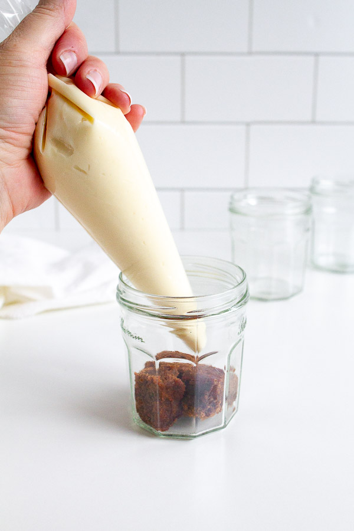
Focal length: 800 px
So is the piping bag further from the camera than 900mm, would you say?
no
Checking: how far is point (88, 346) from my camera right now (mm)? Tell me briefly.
Depth: 638mm.
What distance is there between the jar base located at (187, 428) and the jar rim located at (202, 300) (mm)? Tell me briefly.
About 84mm, straight-line.
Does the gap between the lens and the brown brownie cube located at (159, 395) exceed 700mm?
no
